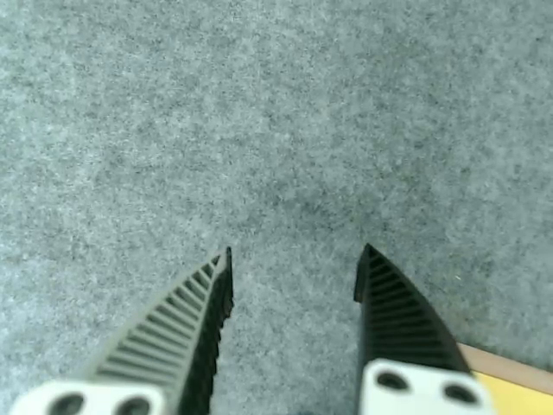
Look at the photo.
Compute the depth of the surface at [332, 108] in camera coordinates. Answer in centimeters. 18.9
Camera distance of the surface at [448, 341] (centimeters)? 8.6
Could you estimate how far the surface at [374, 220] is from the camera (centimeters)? 19.0
